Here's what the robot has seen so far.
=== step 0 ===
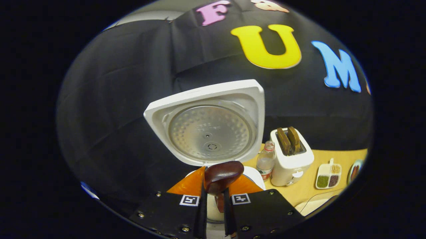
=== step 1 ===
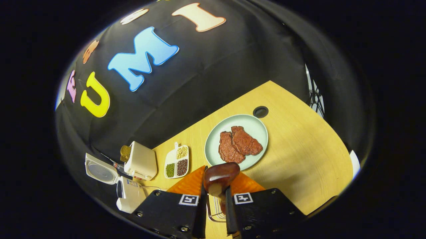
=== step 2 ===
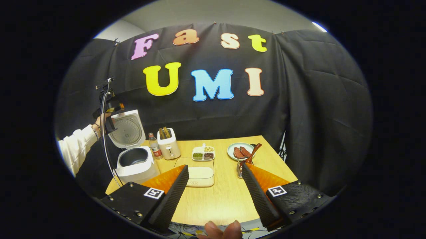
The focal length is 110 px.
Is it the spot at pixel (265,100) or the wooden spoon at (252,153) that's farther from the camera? The spot at pixel (265,100)
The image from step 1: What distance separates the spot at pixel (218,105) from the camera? 56.1cm
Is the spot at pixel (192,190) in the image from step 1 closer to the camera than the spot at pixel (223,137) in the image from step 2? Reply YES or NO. YES
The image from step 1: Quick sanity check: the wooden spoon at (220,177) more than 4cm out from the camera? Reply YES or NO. YES
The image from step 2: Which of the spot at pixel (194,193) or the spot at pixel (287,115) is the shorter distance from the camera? The spot at pixel (194,193)
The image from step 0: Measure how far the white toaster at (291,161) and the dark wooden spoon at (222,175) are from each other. 26.7cm
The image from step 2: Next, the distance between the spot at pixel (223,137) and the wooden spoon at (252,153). 50.7cm
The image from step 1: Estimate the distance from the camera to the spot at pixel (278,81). 45.0cm
